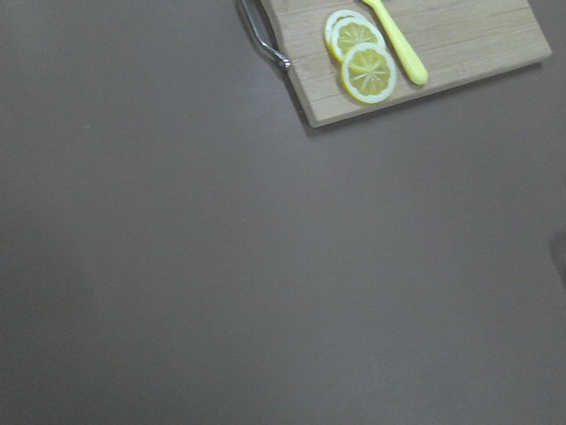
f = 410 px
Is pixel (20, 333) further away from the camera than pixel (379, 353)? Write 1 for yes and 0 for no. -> 0
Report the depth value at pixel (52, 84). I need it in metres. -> 0.348
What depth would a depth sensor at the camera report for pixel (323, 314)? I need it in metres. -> 0.368
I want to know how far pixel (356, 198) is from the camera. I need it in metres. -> 0.401
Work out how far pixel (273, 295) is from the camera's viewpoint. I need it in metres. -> 0.360
